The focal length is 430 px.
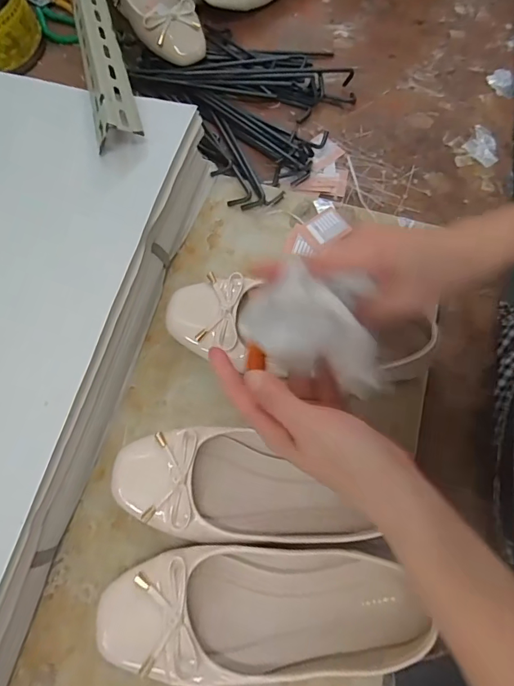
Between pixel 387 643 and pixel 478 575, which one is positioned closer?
pixel 478 575

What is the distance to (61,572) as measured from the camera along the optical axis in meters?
0.399

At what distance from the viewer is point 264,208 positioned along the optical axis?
1.520ft

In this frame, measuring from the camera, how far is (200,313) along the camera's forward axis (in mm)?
420

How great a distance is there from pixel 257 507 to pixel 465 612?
170mm

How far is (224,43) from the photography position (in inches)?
21.52

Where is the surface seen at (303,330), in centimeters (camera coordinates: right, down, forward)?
(3.0, -1.4, 29.3)

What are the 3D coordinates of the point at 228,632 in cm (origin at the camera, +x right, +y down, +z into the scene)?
(-2.2, 20.8, 37.8)

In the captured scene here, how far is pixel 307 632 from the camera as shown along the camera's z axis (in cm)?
37.7

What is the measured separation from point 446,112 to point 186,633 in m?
0.590

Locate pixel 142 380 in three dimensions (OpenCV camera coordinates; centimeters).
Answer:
(-11.2, 2.7, 43.3)

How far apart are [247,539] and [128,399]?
0.161 metres

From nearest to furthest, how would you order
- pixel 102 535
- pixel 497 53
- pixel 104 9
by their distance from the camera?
1. pixel 102 535
2. pixel 104 9
3. pixel 497 53

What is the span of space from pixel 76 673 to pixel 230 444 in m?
0.197

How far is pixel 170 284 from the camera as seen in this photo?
1.476 ft

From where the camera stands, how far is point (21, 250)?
1.552 ft

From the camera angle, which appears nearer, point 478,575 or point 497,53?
point 478,575

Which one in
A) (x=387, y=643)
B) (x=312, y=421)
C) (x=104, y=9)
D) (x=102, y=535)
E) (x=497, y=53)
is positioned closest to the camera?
(x=312, y=421)

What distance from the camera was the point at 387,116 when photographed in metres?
0.511

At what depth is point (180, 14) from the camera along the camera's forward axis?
1.600ft

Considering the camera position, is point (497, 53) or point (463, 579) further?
point (497, 53)

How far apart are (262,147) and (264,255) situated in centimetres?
15.1

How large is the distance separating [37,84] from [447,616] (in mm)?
558
